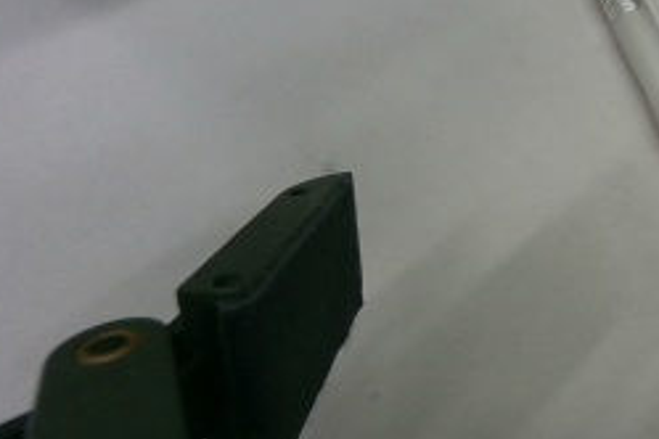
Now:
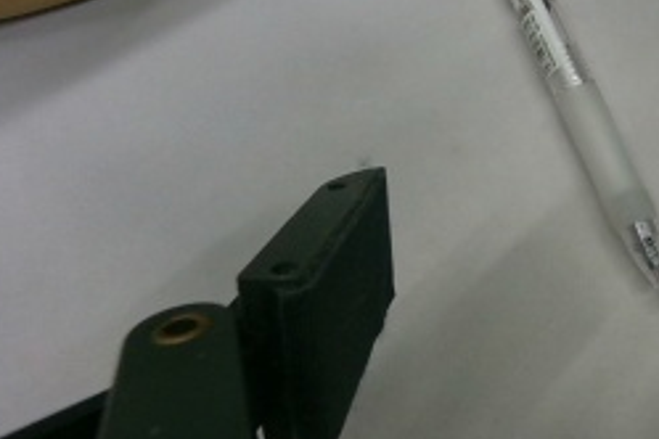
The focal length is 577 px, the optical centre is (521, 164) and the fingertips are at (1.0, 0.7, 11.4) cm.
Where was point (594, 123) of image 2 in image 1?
[647, 41]
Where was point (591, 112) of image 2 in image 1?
[644, 32]
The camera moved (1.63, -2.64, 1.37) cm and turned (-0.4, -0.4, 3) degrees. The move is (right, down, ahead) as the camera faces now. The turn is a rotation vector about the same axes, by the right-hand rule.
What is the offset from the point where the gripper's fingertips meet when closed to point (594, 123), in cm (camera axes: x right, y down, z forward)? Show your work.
In image 1: (647, 41)
Lens distortion: small
With the camera's turn undone = (647, 41) rotated by (0.4, 0.4, -3) degrees = (645, 30)
Disparity in y = 30 − 123 = -93 px
Pixels from centre = 30 − 164 = -134 px
Depth = (focal length × move down − pixels from centre × move ahead) / disparity = (577 × (-2.64) − (-134) × 1.37) / (-93) = (-1523.28 − (-183.58)) / (-93) = -1339.7 / (-93) = 14.4 cm
Right of the camera = (x − centre x) × depth / focal length = (594 − 521) × 14.4 / 577 = 1.8 cm
Down from the camera = (y − centre y) × depth / focal length = (123 − 164) × 14.4 / 577 = -1.0 cm
Offset = (right, down, depth) − fingertips = (1.8, -1.0, 14.4) − (1.0, 0.7, 11.4) = (0.8, -1.7, 3.0) cm
Between the fingers? no
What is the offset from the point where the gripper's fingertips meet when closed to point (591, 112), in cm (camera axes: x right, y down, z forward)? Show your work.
In image 1: (644, 32)
Lens distortion: small
With the camera's turn undone = (644, 32) rotated by (0.4, 0.4, -3) degrees = (641, 21)
Disparity in y = 21 − 112 = -91 px
Pixels from centre = 21 − 164 = -143 px
Depth = (focal length × move down − pixels from centre × move ahead) / disparity = (577 × (-2.64) − (-143) × 1.37) / (-91) = (-1523.28 − (-195.91)) / (-91) = -1327.37 / (-91) = 14.6 cm
Right of the camera = (x − centre x) × depth / focal length = (591 − 521) × 14.6 / 577 = 1.8 cm
Down from the camera = (y − centre y) × depth / focal length = (112 − 164) × 14.6 / 577 = -1.3 cm
Offset = (right, down, depth) − fingertips = (1.8, -1.3, 14.6) − (1.0, 0.7, 11.4) = (0.8, -2.0, 3.2) cm
Between the fingers? no
